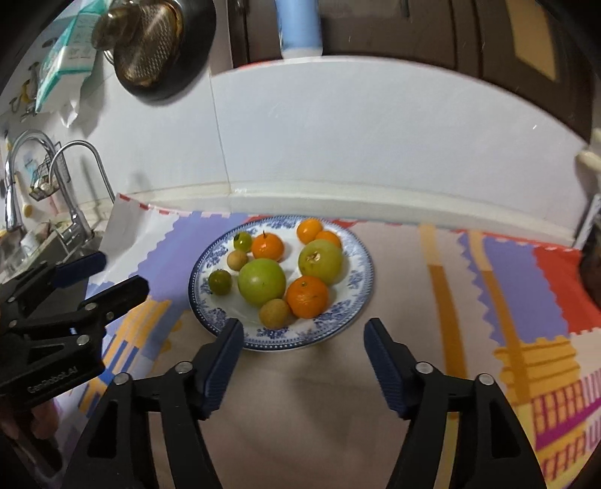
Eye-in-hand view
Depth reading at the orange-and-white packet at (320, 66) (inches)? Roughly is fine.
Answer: The camera can't see the orange-and-white packet from here.
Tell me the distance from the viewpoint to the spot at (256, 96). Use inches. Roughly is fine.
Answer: In this image, the depth of the spot at (256, 96) is roughly 10 in.
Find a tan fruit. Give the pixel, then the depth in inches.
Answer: (273, 313), 8 in
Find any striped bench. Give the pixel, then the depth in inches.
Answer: I can't find the striped bench in this picture.
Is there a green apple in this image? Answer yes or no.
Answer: yes
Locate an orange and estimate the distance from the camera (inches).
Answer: (307, 296), 8 in
